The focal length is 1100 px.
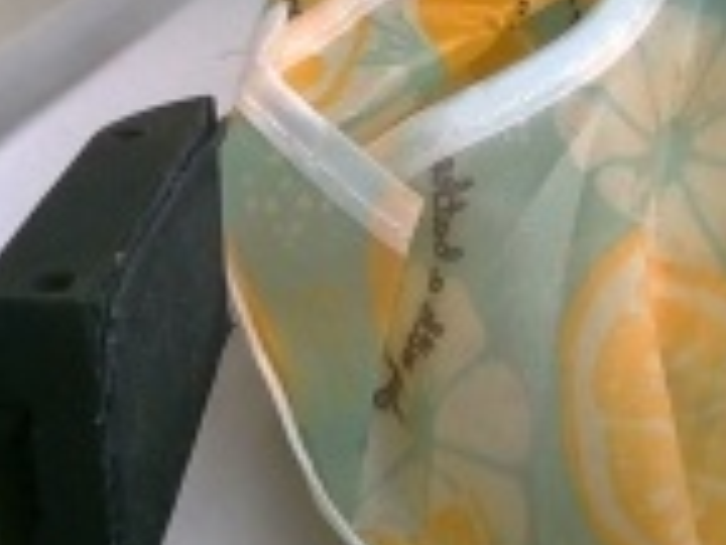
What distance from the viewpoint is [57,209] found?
3.29 inches

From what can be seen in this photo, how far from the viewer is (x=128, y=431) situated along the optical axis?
3.07 inches

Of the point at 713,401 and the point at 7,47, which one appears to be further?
the point at 7,47

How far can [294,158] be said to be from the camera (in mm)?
139

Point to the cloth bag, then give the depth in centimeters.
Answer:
(602, 295), 13.0 centimeters

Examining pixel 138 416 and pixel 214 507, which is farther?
pixel 214 507

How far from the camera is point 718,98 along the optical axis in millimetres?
143

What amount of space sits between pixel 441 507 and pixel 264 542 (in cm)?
3.3

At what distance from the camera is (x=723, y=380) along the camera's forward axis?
0.429ft

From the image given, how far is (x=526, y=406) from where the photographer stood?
13.2cm

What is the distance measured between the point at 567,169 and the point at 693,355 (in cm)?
2.8

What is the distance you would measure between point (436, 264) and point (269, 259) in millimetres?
22

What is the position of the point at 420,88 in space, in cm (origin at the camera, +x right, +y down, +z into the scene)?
(0.8, -2.6, 15.4)

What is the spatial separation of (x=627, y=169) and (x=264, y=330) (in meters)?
0.05

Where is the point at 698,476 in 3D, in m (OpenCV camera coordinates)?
(0.039, 0.023, 0.128)

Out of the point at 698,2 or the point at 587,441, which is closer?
the point at 587,441

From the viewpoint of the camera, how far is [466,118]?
0.460 ft

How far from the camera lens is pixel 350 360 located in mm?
143
